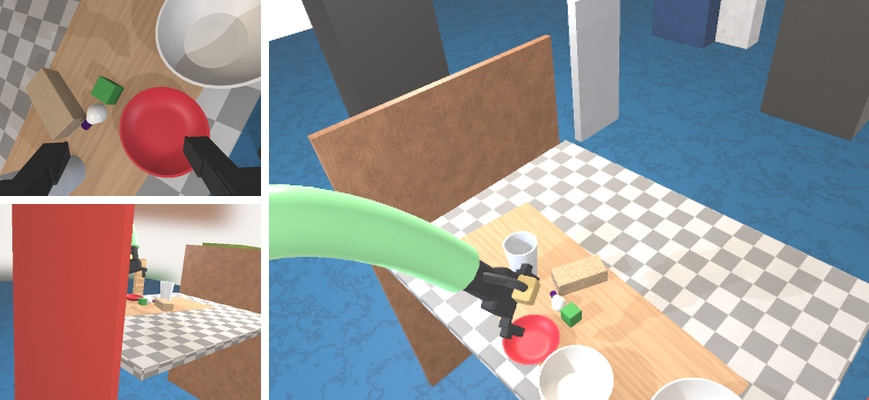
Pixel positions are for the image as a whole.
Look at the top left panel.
### Are you pointing at the bulb closely enough that the miss is under 0.027 m? Write 1 for yes and 0 for no.
0

### Is my end effector aligned on the block near [107, 91] inside 0.01 m? Write 1 for yes and 0 for no.
0

### Relative to the gripper, is the box near [55, 103] on the left? Write 1 for yes and 0 for no.
1

### my fingertips and the bowl near [161, 130]: how far apart?
0.104 m.

### Along the approach axis only, how far from the fingertips to the box near [55, 103]?
0.130 m.

